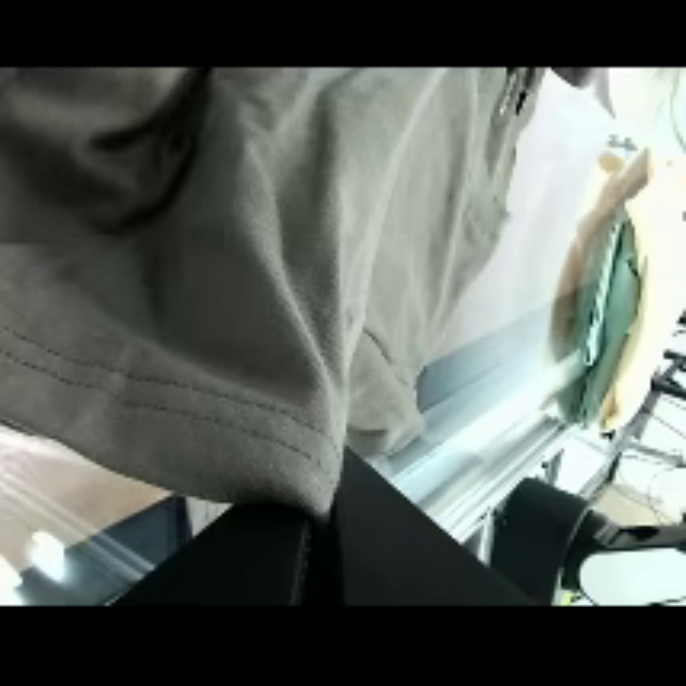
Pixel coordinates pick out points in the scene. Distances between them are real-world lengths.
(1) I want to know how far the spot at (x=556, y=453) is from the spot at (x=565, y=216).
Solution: Approx. 11.5 in
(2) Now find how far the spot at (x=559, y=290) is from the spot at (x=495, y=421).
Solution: Approx. 6.6 in
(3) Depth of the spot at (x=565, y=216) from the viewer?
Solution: Approx. 29.9 in
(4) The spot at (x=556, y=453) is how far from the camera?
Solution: Approx. 35.5 in
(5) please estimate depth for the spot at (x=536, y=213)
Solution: Approx. 27.2 in
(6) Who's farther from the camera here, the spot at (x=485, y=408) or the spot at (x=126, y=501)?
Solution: The spot at (x=485, y=408)
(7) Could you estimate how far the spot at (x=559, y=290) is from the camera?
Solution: Approx. 31.8 in
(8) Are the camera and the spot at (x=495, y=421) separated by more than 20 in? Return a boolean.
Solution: True
